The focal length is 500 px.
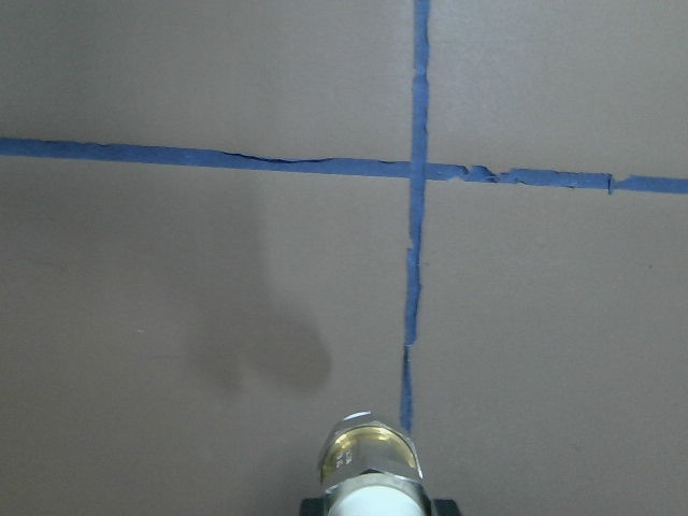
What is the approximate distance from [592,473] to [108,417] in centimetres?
29.1

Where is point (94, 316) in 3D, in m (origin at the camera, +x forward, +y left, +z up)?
(0.279, 0.140, -0.031)

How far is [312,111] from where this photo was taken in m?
0.296

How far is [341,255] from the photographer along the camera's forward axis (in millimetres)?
296

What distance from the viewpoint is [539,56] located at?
0.313 m

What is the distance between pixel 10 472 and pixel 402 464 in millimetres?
225

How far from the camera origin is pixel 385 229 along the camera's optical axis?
0.299 m

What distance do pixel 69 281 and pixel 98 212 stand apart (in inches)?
1.63

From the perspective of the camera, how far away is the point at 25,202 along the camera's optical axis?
277 mm

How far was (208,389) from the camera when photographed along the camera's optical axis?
285 mm

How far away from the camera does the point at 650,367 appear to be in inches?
12.45

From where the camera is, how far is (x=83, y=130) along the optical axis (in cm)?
28.1

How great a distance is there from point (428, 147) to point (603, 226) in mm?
122

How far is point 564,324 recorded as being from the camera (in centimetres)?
31.0

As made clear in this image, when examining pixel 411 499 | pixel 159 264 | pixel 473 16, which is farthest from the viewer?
pixel 473 16

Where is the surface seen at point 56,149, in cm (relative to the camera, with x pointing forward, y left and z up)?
(27.9, 16.1, 6.2)

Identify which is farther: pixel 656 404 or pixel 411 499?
pixel 656 404

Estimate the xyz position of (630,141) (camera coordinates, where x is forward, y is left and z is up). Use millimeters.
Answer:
(318, -183, 76)

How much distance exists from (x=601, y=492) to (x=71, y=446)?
316 mm

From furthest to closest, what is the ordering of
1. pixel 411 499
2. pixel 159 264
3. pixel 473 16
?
pixel 473 16
pixel 159 264
pixel 411 499

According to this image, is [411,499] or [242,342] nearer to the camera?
[411,499]

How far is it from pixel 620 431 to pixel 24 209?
37.8cm

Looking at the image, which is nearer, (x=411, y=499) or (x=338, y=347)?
(x=411, y=499)
